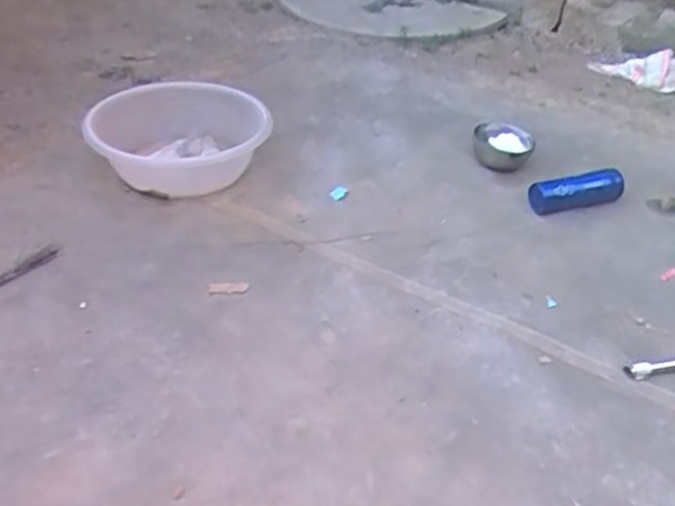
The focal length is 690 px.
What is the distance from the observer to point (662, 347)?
999 mm

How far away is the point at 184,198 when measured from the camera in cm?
128.7

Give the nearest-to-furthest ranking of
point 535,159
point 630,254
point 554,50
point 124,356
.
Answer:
1. point 124,356
2. point 630,254
3. point 535,159
4. point 554,50

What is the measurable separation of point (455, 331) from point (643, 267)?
36.5cm

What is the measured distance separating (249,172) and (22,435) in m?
0.708

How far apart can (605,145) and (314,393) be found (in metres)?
0.898

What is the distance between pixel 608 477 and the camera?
2.647 ft

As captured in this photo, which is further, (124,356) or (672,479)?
(124,356)

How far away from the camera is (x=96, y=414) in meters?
0.860

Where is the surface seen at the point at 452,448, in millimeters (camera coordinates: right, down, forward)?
(139, 237, 831)

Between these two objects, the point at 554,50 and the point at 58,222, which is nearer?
the point at 58,222

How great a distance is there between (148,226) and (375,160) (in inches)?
18.27

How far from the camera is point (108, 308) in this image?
101.1 cm

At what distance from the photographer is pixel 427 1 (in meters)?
2.086

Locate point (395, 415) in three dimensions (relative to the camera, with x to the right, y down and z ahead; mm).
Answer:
(73, 203, 857)

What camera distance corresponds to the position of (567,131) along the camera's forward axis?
1.498 metres

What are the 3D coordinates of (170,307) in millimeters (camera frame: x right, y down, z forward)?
(-247, 80, 1012)

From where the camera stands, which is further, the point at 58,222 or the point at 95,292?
the point at 58,222

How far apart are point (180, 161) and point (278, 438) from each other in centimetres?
57.9

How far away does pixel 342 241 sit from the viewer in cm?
116.9

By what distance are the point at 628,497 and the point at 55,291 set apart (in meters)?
0.829

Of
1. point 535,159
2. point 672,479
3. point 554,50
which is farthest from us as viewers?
point 554,50

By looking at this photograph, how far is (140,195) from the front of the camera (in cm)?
127.9
